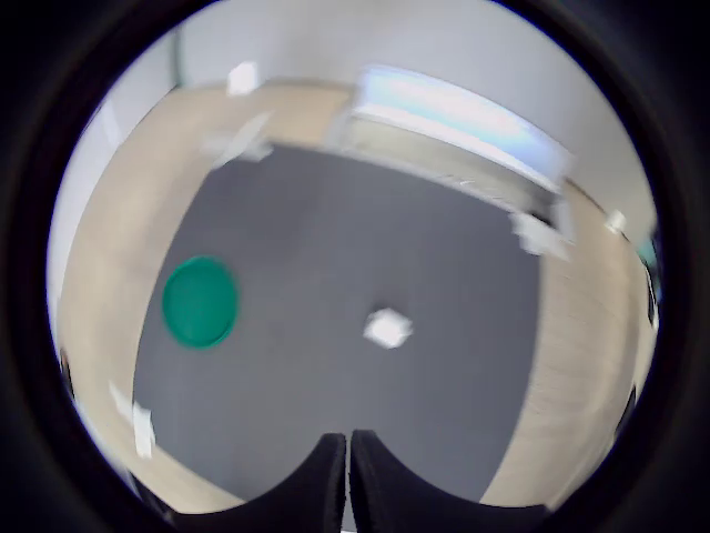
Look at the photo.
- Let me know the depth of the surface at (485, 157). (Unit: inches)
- 14.4in.
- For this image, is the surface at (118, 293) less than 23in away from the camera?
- Yes.
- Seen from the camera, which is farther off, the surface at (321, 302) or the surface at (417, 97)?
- The surface at (417, 97).
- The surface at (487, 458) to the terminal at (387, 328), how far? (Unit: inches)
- 6.8in.
